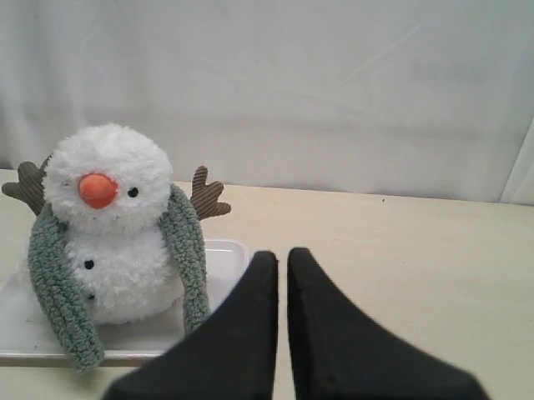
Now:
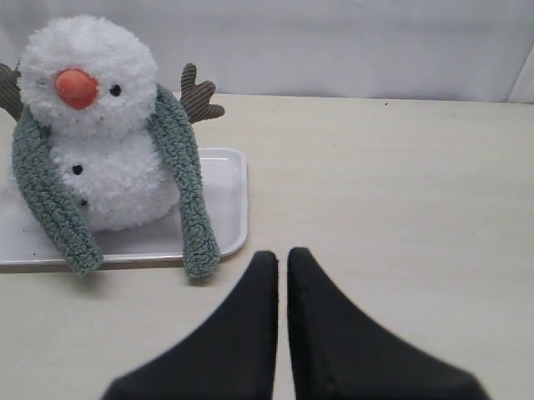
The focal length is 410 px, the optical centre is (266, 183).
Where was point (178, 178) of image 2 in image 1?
[184, 275]
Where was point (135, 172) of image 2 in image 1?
[143, 267]
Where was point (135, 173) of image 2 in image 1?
[143, 269]
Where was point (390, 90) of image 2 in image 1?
[388, 187]
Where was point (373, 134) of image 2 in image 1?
[372, 230]
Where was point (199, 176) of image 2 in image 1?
[204, 272]
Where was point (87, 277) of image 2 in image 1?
[86, 375]
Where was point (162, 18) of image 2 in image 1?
[177, 118]
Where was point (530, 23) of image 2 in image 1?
[515, 131]
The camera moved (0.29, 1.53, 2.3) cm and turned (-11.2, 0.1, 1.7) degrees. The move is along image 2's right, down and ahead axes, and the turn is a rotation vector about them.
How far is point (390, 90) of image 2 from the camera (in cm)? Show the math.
Same point in image 1: (388, 187)
Lens distortion: small
Corrected for the turn = (388, 187) rotated by (11.2, -0.1, -1.7) degrees = (388, 102)
Disparity in y = 102 − 90 = 12 px
Pixels from centre = 102 − 183 = -81 px
Depth = (focal length × move down − pixels from centre × move ahead) / disparity = (410 × 1.53 − (-81) × 2.3) / 12 = (627.3 − (-186.3)) / 12 = 813.6 / 12 = 67.8 cm
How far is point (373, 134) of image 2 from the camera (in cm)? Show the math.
Same point in image 1: (372, 230)
Lens distortion: small
Corrected for the turn = (372, 230) rotated by (11.2, -0.1, -1.7) degrees = (371, 146)
Disparity in y = 146 − 134 = 12 px
Pixels from centre = 146 − 183 = -37 px
Depth = (focal length × move down − pixels from centre × move ahead) / disparity = (410 × 1.53 − (-37) × 2.3) / 12 = (627.3 − (-85.1)) / 12 = 712.4 / 12 = 59.4 cm
